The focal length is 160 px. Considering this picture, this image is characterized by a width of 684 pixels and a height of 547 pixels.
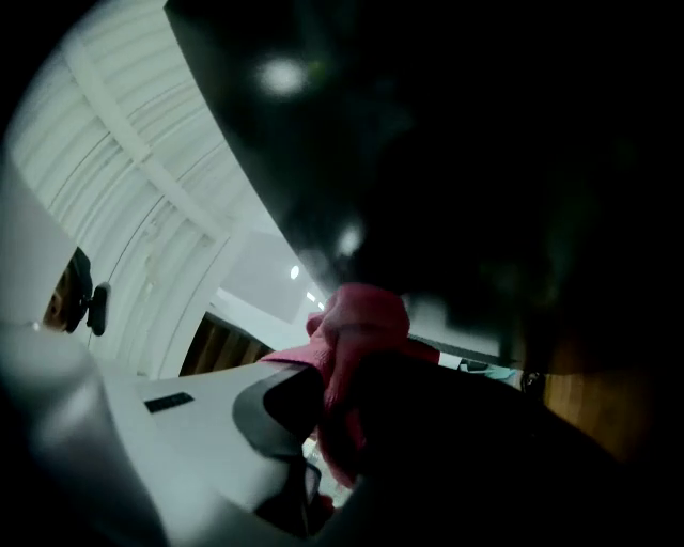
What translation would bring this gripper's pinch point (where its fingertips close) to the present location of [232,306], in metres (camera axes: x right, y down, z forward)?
(-0.941, 0.270, 1.153)

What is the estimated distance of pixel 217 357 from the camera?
1.541 m

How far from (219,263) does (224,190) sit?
801 mm

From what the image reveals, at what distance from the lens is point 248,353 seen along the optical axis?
173.8cm

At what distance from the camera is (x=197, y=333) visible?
4.437 feet

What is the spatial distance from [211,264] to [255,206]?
0.730m

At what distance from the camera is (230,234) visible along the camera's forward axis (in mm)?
1431

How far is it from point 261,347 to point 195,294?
1084 mm

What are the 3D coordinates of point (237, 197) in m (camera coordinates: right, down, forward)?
(-1.185, -0.841, 1.608)

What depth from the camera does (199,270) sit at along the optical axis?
4.041 feet

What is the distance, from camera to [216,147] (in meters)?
1.162

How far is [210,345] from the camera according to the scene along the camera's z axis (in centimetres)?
143.9

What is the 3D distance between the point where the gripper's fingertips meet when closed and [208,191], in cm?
196.1

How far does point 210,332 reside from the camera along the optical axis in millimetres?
1434

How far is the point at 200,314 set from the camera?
127.4 centimetres

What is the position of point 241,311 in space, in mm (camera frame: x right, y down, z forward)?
(-834, 354, 1220)

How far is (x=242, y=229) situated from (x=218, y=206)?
1.262ft

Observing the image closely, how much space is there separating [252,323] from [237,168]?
5.465ft

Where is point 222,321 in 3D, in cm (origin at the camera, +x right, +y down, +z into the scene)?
(-132.1, 58.3, 155.1)

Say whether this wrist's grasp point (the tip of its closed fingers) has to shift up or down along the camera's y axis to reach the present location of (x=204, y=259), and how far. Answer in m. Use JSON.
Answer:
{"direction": "up", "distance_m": 0.154}

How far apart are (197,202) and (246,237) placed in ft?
2.019
